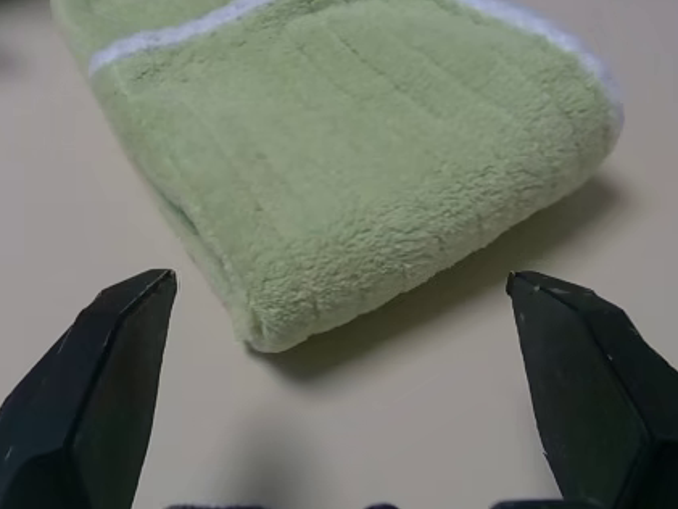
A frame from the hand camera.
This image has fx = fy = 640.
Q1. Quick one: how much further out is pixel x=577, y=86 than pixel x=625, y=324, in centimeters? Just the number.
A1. 8.4

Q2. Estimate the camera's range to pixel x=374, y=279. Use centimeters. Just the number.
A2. 16.1

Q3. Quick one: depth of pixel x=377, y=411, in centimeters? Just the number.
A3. 15.8

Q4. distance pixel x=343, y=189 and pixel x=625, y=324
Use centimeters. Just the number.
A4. 8.7

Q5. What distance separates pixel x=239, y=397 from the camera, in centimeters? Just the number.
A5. 16.0

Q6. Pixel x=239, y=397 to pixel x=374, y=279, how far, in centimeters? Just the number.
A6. 4.5

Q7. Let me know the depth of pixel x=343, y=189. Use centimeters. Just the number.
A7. 17.1

